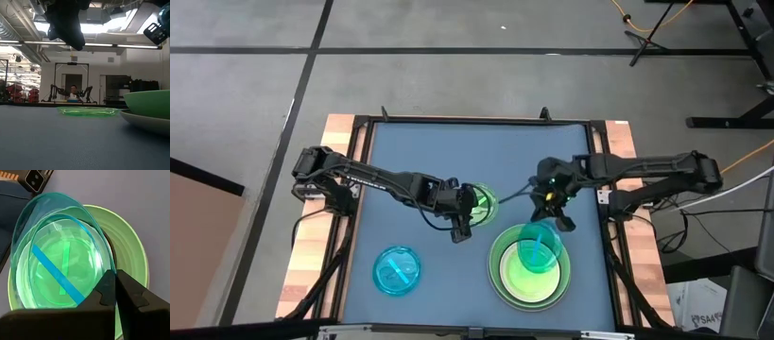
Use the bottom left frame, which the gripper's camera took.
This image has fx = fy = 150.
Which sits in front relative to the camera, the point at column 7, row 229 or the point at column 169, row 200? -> the point at column 169, row 200
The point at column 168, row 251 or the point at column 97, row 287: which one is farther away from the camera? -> the point at column 168, row 251
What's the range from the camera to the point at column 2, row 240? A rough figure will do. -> about 530 mm
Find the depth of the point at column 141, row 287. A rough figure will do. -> about 75 mm
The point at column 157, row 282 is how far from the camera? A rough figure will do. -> about 241 mm
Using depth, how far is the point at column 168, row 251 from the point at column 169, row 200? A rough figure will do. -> about 101 mm
